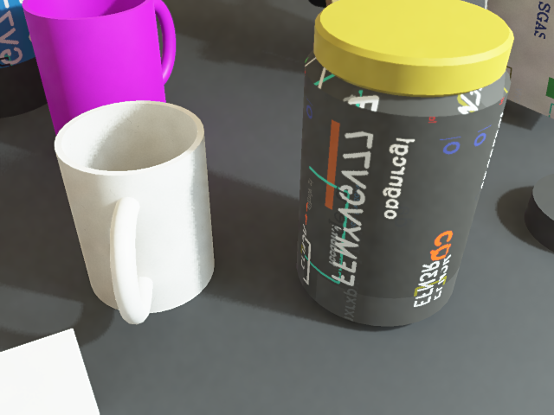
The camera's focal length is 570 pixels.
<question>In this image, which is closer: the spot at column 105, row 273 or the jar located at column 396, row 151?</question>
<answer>the jar located at column 396, row 151</answer>
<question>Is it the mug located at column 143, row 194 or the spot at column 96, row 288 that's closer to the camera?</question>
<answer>the mug located at column 143, row 194</answer>
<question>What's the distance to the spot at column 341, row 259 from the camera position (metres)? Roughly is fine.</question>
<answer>approx. 0.26 m</answer>
